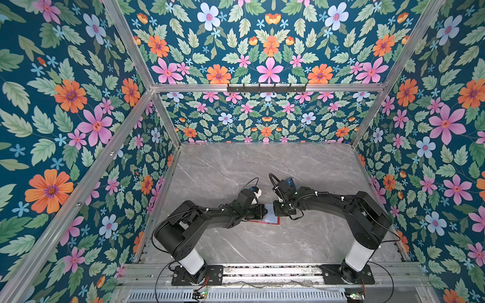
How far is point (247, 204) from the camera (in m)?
0.728
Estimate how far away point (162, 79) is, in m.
0.932
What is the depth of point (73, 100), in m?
0.578
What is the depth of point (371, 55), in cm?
84.3
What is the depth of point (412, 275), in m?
0.765
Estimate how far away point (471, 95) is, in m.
0.587
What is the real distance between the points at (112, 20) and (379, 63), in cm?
115.2
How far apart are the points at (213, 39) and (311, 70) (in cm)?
46.6
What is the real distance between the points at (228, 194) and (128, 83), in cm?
68.7
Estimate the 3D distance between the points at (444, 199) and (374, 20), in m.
0.739
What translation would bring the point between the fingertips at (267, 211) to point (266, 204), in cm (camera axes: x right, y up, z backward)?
-0.3, 2.7, -3.3
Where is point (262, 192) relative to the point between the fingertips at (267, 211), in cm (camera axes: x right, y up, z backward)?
-1.8, 7.7, -10.0
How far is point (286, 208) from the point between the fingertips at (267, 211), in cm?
15.6
